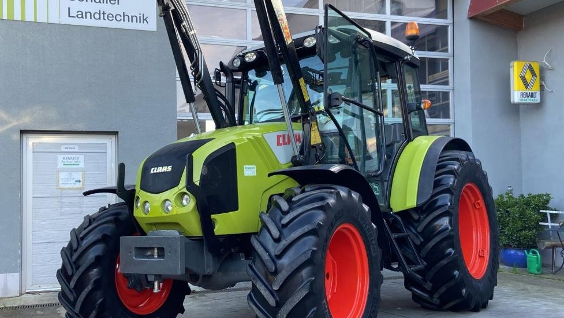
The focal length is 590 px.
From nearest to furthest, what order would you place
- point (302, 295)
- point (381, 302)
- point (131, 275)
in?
1. point (302, 295)
2. point (131, 275)
3. point (381, 302)

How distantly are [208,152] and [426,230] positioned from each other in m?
2.14

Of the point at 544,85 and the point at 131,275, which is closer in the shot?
the point at 131,275

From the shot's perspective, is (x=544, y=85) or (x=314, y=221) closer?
(x=314, y=221)

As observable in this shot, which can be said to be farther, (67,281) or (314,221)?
(67,281)

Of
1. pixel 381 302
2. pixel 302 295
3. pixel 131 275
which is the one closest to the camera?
pixel 302 295

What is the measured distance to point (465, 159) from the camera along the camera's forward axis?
5.58m

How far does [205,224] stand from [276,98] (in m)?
1.60

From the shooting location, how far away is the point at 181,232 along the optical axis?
12.8ft

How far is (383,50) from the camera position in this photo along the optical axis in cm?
529

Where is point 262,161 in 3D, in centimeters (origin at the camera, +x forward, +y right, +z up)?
(415, -14, -1)

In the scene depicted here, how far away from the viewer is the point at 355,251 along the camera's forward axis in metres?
4.01

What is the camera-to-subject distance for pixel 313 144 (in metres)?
4.25

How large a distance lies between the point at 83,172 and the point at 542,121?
6978 millimetres

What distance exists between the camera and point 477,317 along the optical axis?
5.17m

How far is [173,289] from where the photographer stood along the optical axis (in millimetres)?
4845

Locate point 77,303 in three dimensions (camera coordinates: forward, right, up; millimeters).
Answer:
(4212, -1493, -1050)

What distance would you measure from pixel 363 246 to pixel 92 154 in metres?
4.88

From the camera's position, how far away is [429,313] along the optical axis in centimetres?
542

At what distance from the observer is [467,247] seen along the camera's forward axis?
574 centimetres

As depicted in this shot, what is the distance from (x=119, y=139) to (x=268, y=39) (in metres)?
4.16

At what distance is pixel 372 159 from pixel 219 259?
66.6 inches

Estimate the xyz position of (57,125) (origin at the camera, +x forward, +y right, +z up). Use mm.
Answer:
(7437, -2878, 433)
